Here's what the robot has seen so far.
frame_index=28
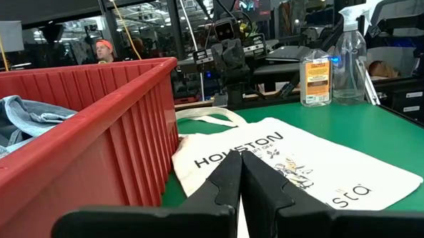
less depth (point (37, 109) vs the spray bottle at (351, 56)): point (37, 109)
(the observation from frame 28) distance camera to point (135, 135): 27.9 cm
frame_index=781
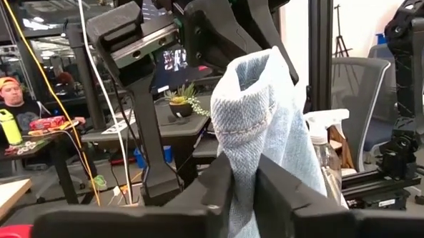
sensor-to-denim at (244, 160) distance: 8.6 cm
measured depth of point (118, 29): 13.3 cm
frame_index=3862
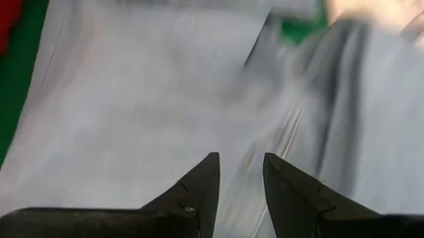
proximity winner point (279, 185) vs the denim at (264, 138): point (279, 185)
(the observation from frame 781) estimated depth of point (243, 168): 8.7 cm
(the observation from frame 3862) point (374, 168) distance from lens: 19.2 cm
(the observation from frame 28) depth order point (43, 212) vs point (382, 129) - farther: point (382, 129)
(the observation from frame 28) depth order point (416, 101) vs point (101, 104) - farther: point (416, 101)
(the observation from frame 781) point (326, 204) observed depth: 6.0 cm
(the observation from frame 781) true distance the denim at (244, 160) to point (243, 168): 0.3 cm
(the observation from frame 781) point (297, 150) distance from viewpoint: 12.7 cm
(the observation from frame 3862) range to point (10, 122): 21.6 cm
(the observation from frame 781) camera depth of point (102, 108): 94.4 cm
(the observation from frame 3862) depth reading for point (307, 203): 6.2 cm
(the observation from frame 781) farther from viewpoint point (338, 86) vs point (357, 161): point (338, 86)
